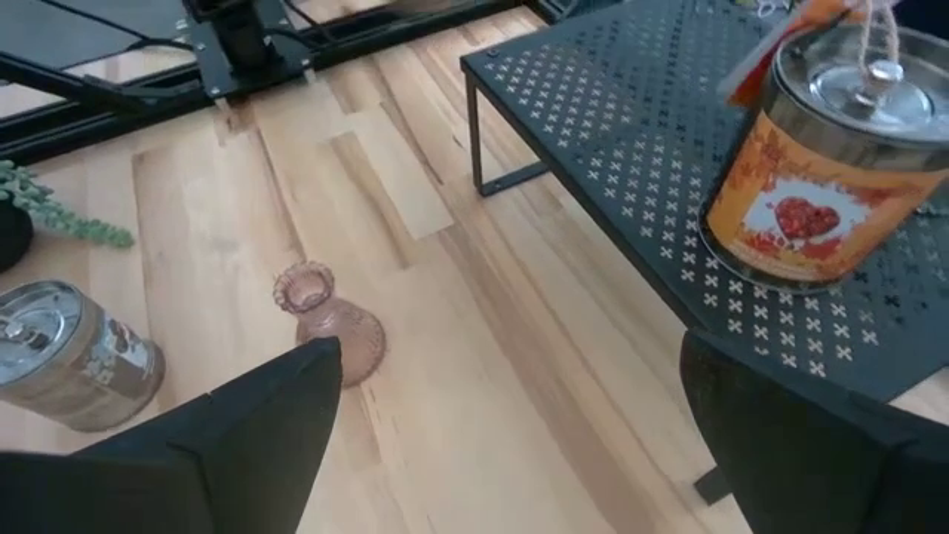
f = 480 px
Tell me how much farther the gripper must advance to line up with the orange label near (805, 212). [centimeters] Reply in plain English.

In the gripper's forward direction, the gap from the tips to the orange label near (805, 212) measures 9.3 centimeters.

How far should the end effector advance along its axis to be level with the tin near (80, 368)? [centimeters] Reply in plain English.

Moving straight along its axis, the tool tip reaches the level of the tin near (80, 368) after 16.7 centimeters.

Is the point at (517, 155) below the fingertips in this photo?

No.

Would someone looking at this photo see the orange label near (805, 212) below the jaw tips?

No.

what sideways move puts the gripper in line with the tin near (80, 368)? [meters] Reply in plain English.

Relative to the jaws, the side-to-side position of the tin near (80, 368) is 0.260 meters left.

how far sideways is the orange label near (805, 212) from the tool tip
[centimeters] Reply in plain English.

Centering the tool tip on the orange label near (805, 212) calls for a sideways translation of 12.5 centimeters right.

